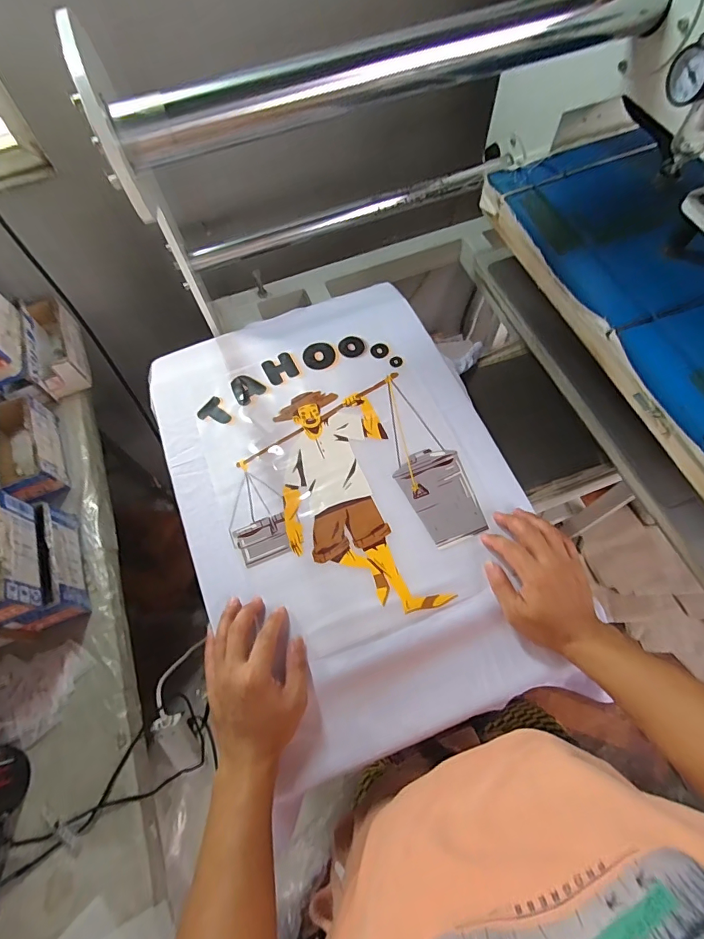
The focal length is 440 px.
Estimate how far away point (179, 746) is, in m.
0.648
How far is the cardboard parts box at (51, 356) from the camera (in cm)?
79.1
